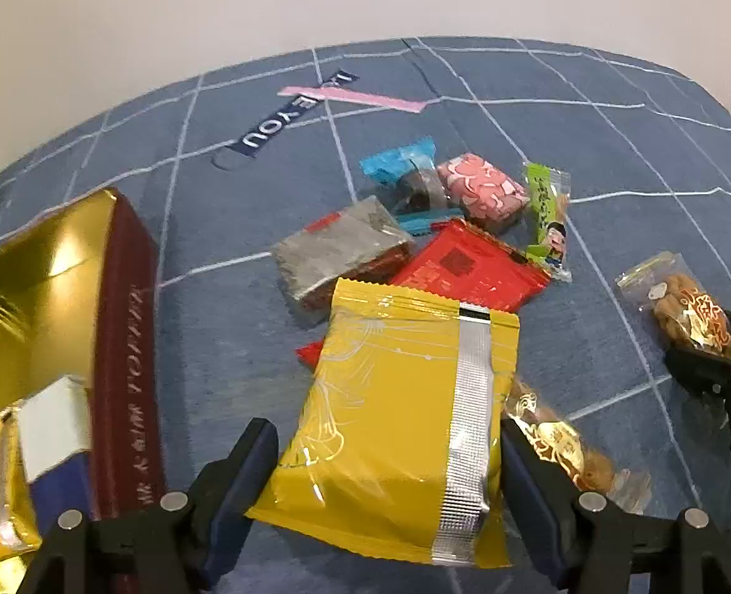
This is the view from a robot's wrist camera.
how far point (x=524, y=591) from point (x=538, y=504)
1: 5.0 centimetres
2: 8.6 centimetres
2
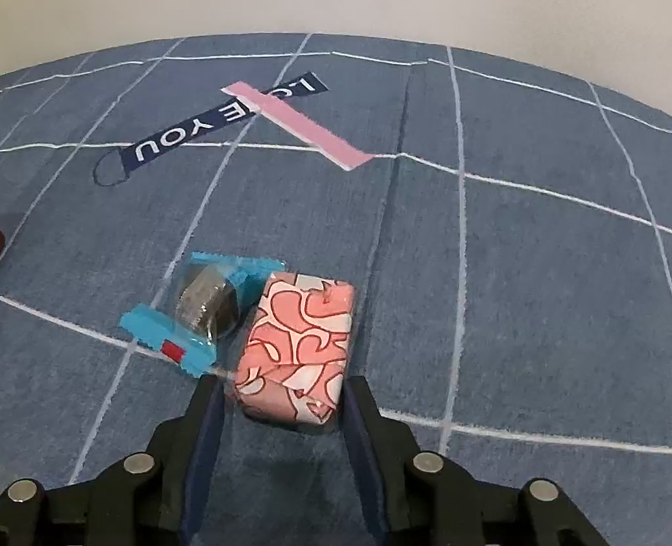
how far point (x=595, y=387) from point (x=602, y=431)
1.8 centimetres
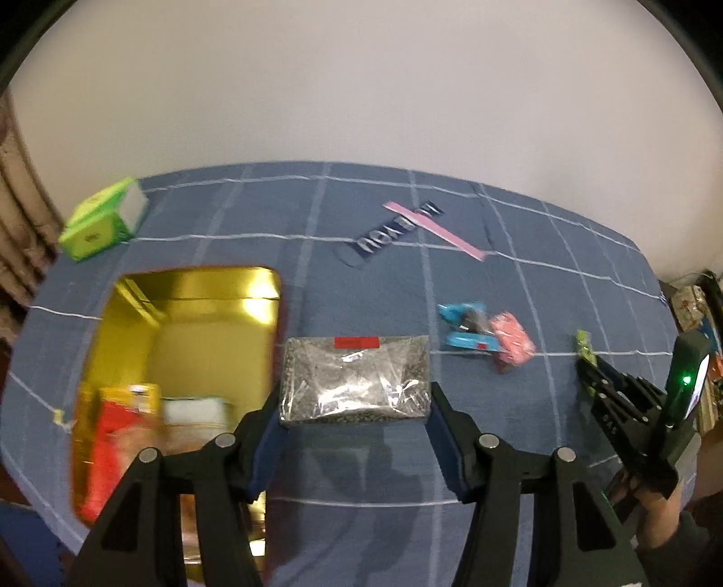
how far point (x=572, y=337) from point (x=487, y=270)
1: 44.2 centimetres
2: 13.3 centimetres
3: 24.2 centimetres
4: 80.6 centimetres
2
